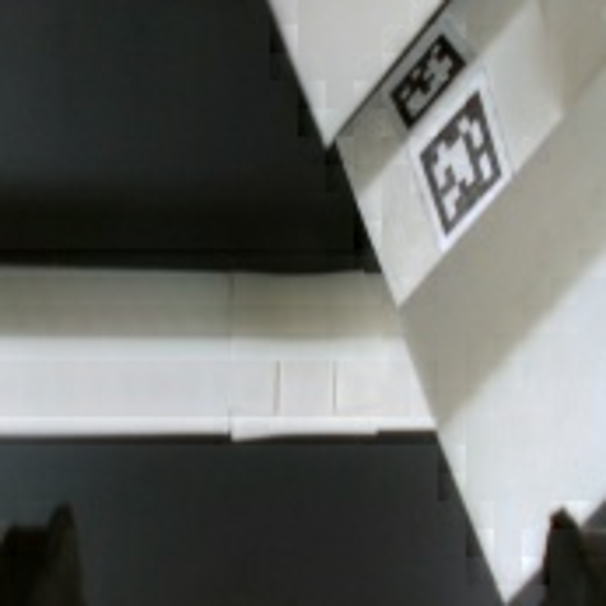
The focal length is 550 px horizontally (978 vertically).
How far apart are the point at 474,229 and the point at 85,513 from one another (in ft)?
0.56

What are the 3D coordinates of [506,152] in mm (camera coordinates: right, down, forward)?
(62, -26, 173)

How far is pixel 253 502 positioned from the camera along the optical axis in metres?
0.24

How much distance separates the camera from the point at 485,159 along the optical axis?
17.3 cm

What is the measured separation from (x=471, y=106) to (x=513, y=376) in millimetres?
73

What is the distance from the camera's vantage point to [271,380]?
186 mm

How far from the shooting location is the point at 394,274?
178 mm

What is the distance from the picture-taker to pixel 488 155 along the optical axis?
17.3cm

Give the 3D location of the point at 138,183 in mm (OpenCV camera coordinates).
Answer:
(-59, -24, 194)

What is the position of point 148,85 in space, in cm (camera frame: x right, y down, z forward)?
(-5.3, -4.2, 18.6)

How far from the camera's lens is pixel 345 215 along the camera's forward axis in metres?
0.21

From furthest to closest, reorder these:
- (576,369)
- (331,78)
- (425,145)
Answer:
(425,145)
(576,369)
(331,78)

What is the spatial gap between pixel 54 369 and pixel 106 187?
0.133 ft

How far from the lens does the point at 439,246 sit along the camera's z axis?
17.8 centimetres

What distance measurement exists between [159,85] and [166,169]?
0.02m

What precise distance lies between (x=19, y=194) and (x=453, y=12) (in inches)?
6.04

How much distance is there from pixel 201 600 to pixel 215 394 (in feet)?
0.28

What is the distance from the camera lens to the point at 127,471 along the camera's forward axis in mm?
224

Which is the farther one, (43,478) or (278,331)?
(43,478)

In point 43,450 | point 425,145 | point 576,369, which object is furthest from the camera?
point 43,450

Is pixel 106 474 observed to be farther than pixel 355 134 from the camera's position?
Yes

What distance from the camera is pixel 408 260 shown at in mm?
178
